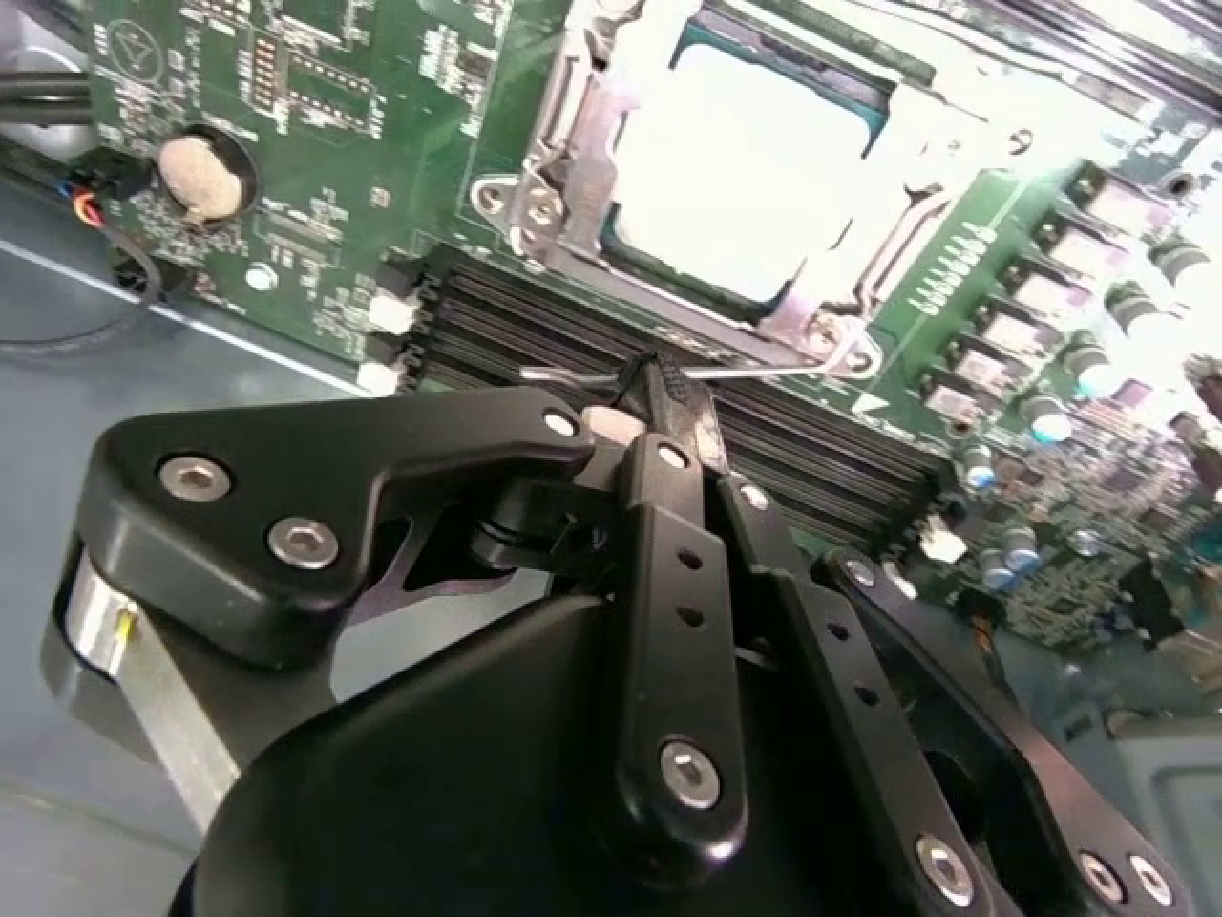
the thin metal socket lever @ (764,369) vs the cpu @ (745,172), which is further away thin metal socket lever
how far away is the silver-framed socket @ (556,125) from the camera in this shot
(in millimetres) Leave out the unit. 155
For my lab report, what is the width of the cpu @ (745,172) (millimetres)? Leave out the unit. 47
